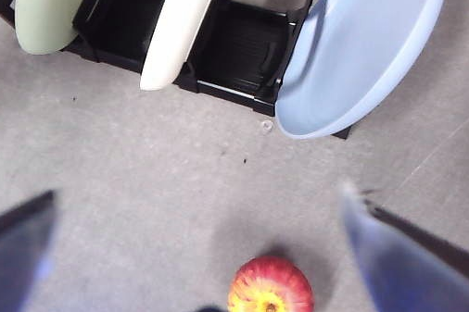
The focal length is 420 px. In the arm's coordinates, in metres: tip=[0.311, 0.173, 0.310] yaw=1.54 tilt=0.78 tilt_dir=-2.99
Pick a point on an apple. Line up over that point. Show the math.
Apple: at (272, 297)
Spot straight below the gripper: (251, 263)
Error right in the picture: about 0.020 m
Error up in the picture: about -0.027 m
Picture right, in the arm's axes = (cos(yaw), sin(yaw)) = (cos(1.54), sin(1.54)) = (0.031, 1.000)
Picture up, in the arm's axes = (-sin(yaw), cos(yaw)) = (-1.000, 0.031)
Move = error right * picture right + error up * picture up = 0.020 * (0.031, 1.000) + (-0.027) * (-1.000, 0.031) = (0.028, 0.019) m
Goal = tip + move = (0.311, 0.173) + (0.028, 0.019) = (0.339, 0.192) m
Distance to move = sqrt(0.028^2 + 0.019^2) = 0.034 m
Lined up before moving (within 0.02 m)? 0.034 >= 0.02, so no
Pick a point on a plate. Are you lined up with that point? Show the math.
Plate: at (366, 30)
Spot straight below the gripper: (251, 263)
Error right in the picture: about 0.100 m
Error up in the picture: about 0.163 m
Picture right, in the arm's axes = (cos(yaw), sin(yaw)) = (cos(1.54), sin(1.54)) = (0.031, 1.000)
Picture up, in the arm's axes = (-sin(yaw), cos(yaw)) = (-1.000, 0.031)
Move = error right * picture right + error up * picture up = 0.100 * (0.031, 1.000) + 0.163 * (-1.000, 0.031) = (-0.160, 0.105) m
Goal = tip + move = (0.311, 0.173) + (-0.160, 0.105) = (0.151, 0.278) m
Distance to move = sqrt((-0.160)^2 + 0.105^2) = 0.191 m
Lined up (within 0.02 m)? 0.191 >= 0.02, so no
